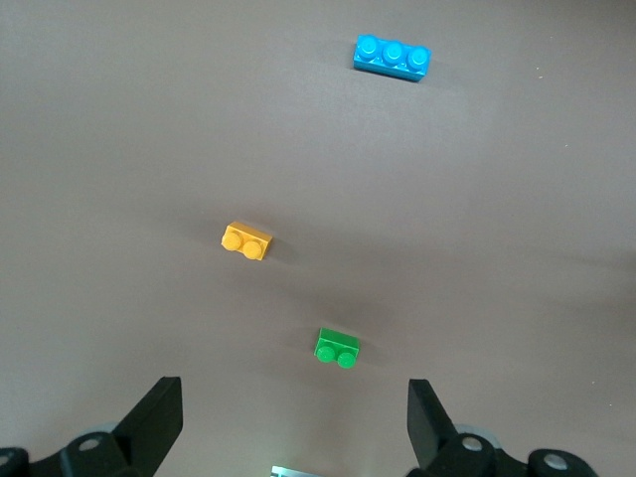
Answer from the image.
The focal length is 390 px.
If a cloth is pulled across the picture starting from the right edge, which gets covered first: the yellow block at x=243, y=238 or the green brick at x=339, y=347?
the green brick
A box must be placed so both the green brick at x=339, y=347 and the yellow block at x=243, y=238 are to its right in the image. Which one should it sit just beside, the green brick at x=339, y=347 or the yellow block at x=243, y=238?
the yellow block
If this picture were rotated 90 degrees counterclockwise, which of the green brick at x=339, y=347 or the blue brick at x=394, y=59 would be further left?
the blue brick
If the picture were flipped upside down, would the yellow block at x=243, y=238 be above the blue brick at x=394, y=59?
yes
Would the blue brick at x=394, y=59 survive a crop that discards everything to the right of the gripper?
no
